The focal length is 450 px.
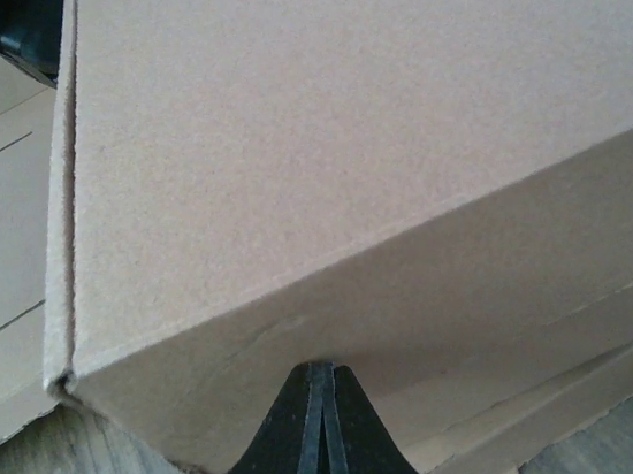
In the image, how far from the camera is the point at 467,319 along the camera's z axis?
10.6 centimetres

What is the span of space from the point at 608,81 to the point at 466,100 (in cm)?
2.8

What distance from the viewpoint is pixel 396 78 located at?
0.103m

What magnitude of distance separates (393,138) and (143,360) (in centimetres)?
6.3

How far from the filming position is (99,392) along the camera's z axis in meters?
0.076

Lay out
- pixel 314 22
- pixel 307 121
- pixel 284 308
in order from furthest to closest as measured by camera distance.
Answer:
pixel 314 22, pixel 307 121, pixel 284 308

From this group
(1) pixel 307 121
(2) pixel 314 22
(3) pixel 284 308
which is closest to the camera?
(3) pixel 284 308

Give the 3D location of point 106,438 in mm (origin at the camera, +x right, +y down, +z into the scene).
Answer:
(-127, 122, 270)

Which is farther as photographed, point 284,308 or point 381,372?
point 381,372

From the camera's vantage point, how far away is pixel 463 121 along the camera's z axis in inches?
3.59

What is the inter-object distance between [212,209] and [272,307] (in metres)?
0.025

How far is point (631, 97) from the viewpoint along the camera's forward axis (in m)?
0.086

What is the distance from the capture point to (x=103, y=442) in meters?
0.269

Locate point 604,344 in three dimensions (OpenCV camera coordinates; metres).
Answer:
(0.100, 0.037, 0.156)

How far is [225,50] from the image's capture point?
0.125 m

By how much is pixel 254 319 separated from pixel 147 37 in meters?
0.105

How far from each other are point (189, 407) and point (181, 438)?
1.1 cm

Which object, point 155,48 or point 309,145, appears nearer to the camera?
point 309,145

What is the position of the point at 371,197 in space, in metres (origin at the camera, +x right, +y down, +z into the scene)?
(0.010, -0.008, 0.085)

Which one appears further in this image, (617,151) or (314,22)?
(314,22)

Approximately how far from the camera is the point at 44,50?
0.199 m

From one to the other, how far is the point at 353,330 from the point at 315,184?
0.030 meters

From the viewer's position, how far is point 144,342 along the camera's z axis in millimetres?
75
